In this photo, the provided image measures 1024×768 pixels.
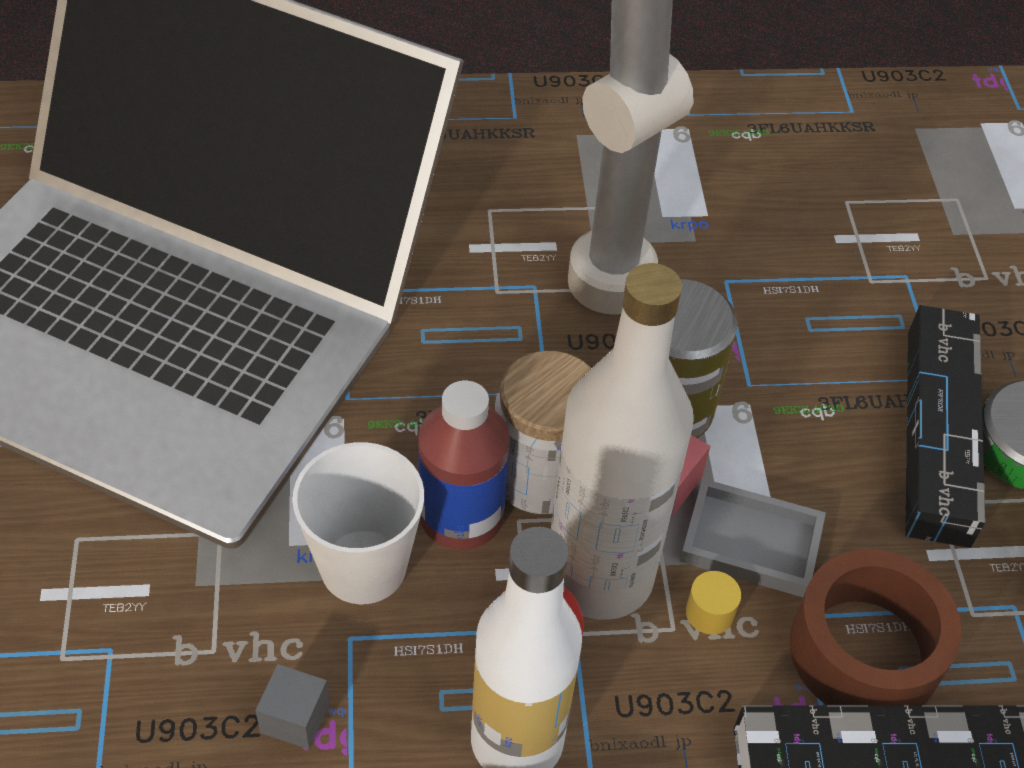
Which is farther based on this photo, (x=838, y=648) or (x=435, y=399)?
(x=435, y=399)

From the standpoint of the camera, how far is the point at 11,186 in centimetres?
120.4

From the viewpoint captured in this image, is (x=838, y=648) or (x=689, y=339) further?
(x=689, y=339)

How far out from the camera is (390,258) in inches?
43.38

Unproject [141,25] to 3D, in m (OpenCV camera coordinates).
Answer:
(-0.289, -0.280, 1.122)

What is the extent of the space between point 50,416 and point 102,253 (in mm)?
161

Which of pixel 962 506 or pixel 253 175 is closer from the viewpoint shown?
pixel 962 506

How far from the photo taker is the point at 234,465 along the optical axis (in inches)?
40.48

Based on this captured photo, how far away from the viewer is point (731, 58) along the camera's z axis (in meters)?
2.77

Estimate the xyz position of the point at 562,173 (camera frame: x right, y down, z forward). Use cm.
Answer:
(4.4, -18.2, 124.3)

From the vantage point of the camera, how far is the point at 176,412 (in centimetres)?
105.4

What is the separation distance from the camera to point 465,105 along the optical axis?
1291mm

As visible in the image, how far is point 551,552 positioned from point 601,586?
0.21 meters

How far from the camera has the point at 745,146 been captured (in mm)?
1275

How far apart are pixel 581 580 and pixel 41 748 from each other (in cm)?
35.9

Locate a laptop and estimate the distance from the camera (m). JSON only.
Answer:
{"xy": [209, 244], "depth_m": 1.153}

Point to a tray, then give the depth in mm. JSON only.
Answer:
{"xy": [753, 537], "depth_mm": 1022}

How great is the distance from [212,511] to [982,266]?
65.9 cm

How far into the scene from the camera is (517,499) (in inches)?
40.01
